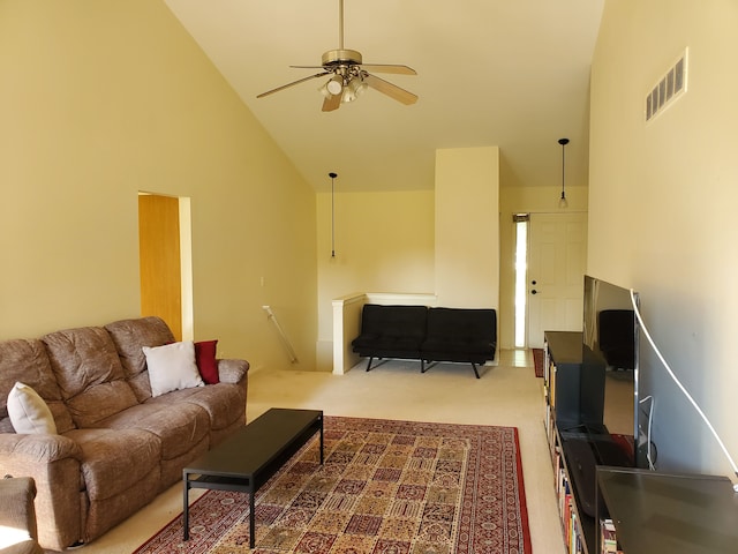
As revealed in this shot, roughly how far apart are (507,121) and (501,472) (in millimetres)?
3790

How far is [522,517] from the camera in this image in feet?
8.66

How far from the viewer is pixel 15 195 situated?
3.14 metres

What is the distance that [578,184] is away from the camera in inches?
279

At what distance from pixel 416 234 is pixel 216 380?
4.42m

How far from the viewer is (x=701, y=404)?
5.90 feet

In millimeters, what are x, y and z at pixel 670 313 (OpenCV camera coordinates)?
(1221, 147, 2107)

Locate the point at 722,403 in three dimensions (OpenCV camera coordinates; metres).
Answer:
(1.11, 0.40, 1.64)

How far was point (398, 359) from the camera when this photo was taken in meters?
6.35

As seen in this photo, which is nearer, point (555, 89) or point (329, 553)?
point (329, 553)

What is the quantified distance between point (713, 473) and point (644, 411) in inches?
21.0

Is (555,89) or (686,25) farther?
(555,89)

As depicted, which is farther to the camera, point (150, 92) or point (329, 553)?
point (150, 92)

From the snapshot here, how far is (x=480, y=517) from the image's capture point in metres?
2.63

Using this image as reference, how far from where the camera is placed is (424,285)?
7586mm

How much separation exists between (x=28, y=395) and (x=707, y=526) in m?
2.77

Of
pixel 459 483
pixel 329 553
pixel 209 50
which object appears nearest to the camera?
pixel 329 553

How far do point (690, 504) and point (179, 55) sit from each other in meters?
4.84

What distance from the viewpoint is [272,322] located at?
6.30 meters

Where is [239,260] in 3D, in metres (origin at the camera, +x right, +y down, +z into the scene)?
(-1.39, -0.18, 5.57)

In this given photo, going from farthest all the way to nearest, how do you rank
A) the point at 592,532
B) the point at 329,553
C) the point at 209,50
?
the point at 209,50 → the point at 329,553 → the point at 592,532

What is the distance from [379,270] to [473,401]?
334 centimetres

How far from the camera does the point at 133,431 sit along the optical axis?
2.81 meters
